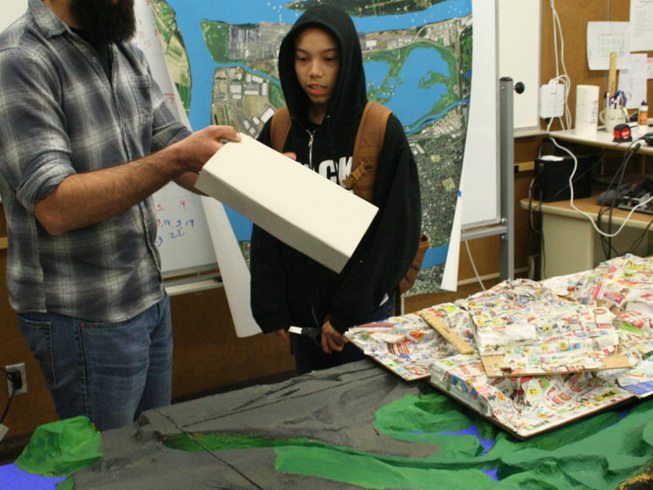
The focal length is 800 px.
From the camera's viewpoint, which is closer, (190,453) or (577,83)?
(190,453)

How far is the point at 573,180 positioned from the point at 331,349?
6.85 feet

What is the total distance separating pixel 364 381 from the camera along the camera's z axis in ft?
5.26

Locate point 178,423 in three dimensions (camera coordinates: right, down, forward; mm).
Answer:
(-263, 318, 1446)

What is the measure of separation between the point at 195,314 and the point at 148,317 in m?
1.24

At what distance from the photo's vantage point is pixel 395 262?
6.70 feet

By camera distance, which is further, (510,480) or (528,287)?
(528,287)

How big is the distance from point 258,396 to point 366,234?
0.63 metres

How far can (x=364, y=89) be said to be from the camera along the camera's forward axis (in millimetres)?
2058

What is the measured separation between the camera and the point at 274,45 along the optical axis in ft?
8.98

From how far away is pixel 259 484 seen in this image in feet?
4.07

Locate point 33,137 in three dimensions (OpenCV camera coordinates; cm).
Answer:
(-57, -21, 160)

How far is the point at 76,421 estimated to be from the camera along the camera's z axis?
56.0 inches

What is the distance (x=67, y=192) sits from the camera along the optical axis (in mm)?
1560

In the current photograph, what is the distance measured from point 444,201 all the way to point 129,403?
163 cm

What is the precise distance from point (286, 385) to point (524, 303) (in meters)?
0.58

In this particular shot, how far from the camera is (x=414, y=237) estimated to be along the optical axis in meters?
2.07

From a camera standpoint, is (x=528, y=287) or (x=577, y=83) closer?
(x=528, y=287)

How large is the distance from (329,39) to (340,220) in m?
0.68

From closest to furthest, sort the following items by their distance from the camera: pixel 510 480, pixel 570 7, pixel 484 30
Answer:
pixel 510 480, pixel 484 30, pixel 570 7

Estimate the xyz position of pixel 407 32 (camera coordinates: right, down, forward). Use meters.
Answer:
(0.30, -0.78, 2.94)

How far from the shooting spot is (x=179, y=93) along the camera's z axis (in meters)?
2.64

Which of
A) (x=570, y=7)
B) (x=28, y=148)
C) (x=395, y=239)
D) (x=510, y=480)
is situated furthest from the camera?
(x=570, y=7)
